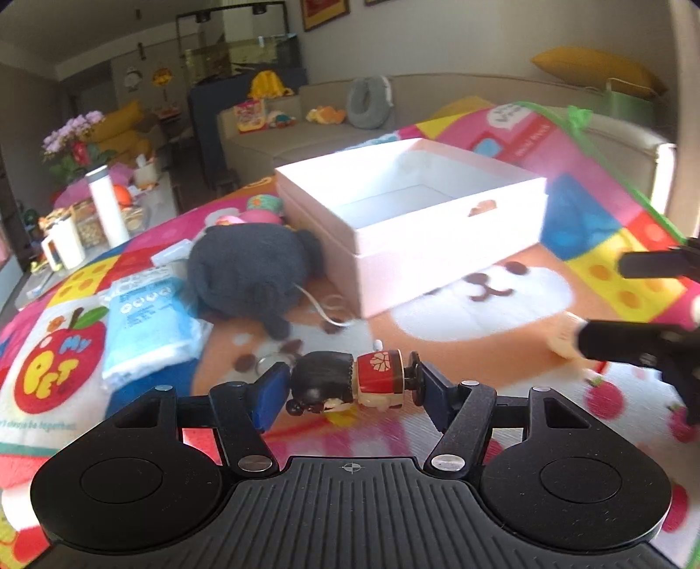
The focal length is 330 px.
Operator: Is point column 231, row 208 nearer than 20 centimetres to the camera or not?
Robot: no
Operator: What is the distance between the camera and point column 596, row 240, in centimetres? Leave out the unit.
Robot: 26
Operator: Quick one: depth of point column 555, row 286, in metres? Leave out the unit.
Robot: 0.23
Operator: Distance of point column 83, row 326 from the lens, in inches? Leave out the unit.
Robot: 10
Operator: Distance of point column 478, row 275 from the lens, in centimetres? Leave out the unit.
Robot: 26
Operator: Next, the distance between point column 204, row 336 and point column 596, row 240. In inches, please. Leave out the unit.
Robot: 14
